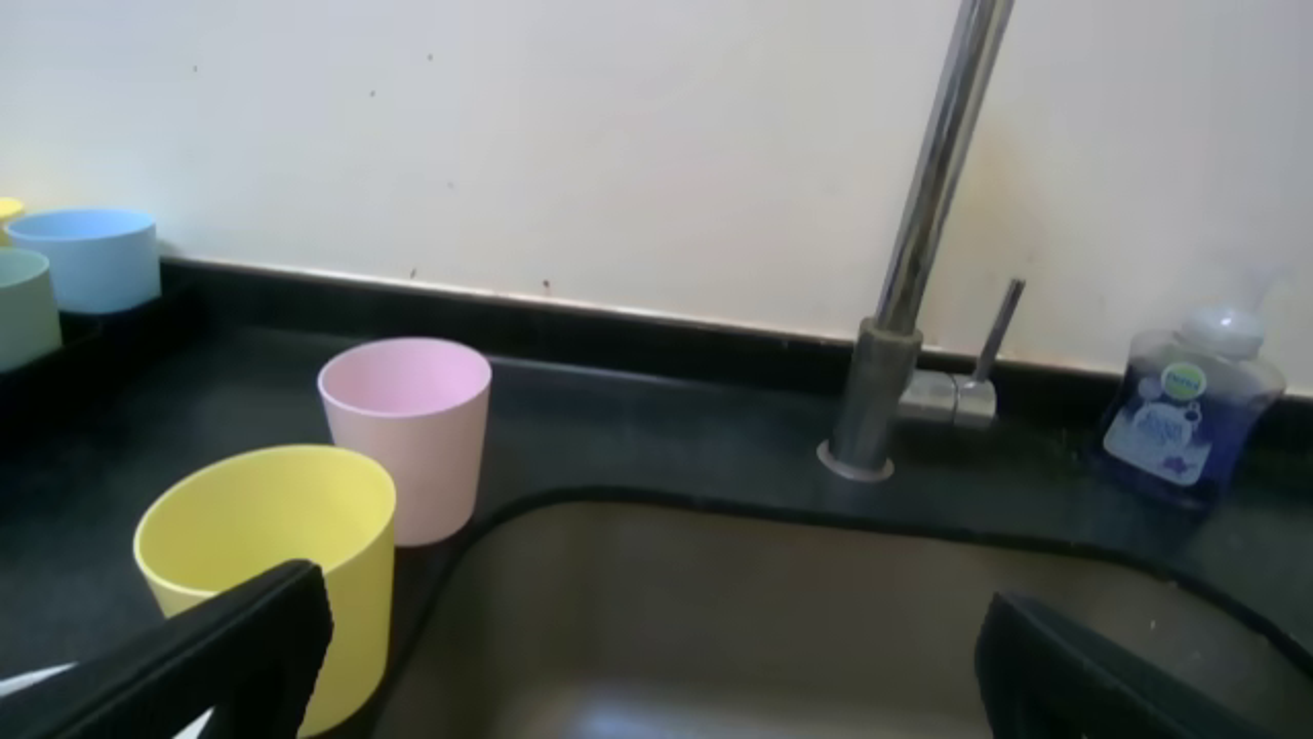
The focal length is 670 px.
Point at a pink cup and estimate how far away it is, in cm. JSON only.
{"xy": [407, 434], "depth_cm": 29.4}
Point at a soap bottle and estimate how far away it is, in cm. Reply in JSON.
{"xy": [1188, 401], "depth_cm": 42.5}
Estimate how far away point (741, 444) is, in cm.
45.3
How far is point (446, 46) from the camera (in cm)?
44.0
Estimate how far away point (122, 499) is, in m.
0.348
